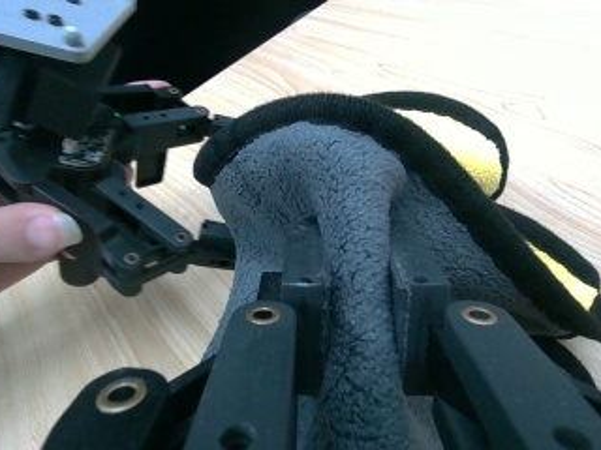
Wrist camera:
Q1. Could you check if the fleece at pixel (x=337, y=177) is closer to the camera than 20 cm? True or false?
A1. true

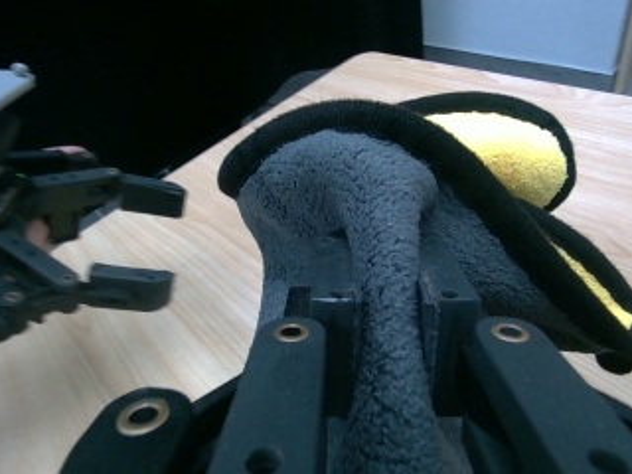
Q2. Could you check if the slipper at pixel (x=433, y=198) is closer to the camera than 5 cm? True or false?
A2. false

